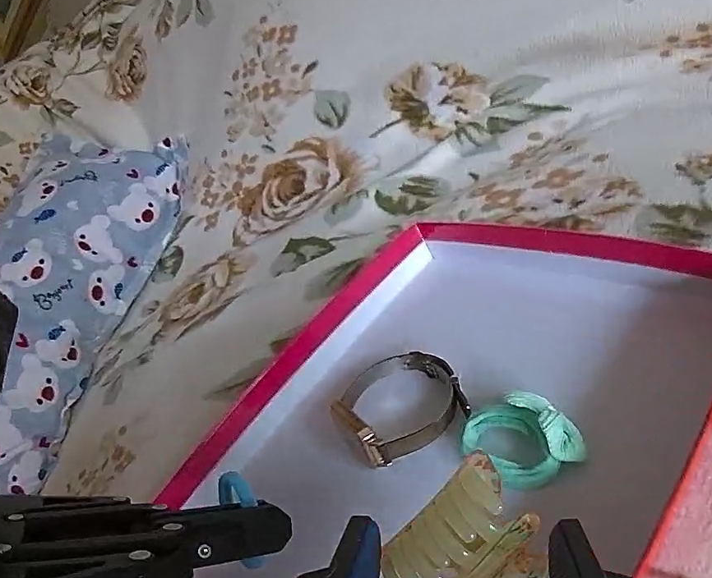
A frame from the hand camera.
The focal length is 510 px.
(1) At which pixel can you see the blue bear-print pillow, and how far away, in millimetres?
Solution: x=80, y=264, 615 mm
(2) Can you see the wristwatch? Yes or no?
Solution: yes
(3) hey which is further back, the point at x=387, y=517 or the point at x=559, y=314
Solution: point at x=559, y=314
